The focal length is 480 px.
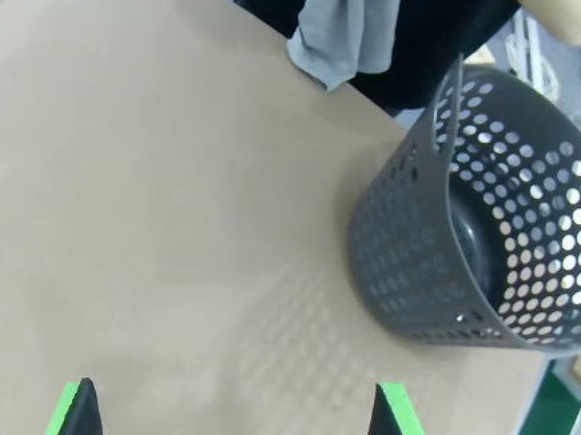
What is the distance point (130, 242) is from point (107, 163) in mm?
87

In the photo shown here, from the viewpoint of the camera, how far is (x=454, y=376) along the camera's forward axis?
509 millimetres

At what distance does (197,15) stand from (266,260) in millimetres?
318

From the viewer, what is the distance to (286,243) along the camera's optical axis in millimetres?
494

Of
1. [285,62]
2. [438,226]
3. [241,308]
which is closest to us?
[438,226]

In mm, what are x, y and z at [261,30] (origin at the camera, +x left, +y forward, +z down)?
(33, 579, -237)

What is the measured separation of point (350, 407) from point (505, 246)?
0.270m

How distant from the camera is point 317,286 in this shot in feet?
1.606

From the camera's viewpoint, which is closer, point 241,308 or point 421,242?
point 421,242

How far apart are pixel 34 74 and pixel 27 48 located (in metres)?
0.040

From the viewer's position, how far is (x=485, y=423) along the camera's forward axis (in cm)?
50.4

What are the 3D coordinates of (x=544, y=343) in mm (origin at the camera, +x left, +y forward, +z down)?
(-206, 343, 96)

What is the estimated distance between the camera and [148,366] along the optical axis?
0.412 meters

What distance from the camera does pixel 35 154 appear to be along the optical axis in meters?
0.440

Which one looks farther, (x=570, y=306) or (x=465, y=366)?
(x=465, y=366)

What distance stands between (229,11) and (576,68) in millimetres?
2503

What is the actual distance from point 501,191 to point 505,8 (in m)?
0.220

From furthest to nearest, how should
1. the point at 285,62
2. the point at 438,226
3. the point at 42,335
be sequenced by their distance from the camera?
the point at 285,62, the point at 42,335, the point at 438,226

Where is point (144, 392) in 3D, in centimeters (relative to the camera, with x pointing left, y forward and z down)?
(13.0, 40.2, 15.8)

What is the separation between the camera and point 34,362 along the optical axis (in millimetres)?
378

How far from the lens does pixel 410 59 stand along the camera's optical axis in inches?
23.85

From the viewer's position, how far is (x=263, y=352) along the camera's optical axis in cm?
45.0

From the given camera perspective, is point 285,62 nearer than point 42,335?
No
